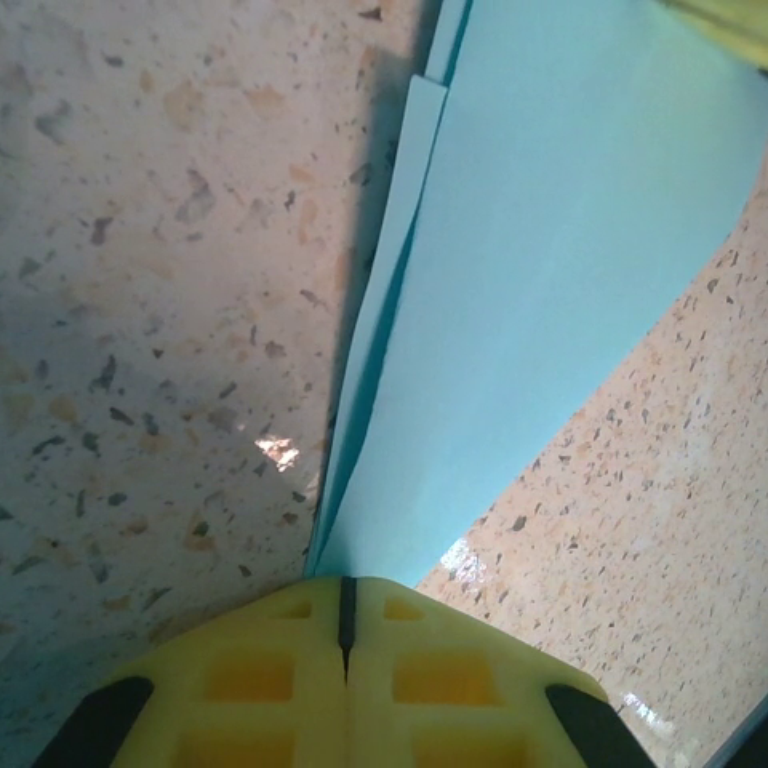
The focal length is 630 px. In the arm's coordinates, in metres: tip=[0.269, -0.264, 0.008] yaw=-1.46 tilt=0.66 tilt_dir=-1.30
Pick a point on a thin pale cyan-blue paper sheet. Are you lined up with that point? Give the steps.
Thin pale cyan-blue paper sheet: at (600, 136)
Where the gripper would land if it went straight down: (338, 603)
Gap right in the image ≈ 0.051 m
Gap up in the image ≈ 0.066 m
Image right, in the arm's axes = (cos(yaw), sin(yaw)) = (cos(-1.46), sin(-1.46)) = (0.111, -0.994)
Image up, in the arm's axes = (-sin(yaw), cos(yaw)) = (0.994, 0.111)
Move = gap right × image right + gap up × image up = 0.051 × (0.111, -0.994) + 0.066 × (0.994, 0.111) = (0.071, -0.043) m
Target = tip + move = (0.269, -0.264) + (0.071, -0.043) = (0.340, -0.307) m
Distance to move = √(0.071² + (-0.043)²) = 0.083 m
Lined up (within 0.02 m)? 0.083 ≥ 0.02, so no
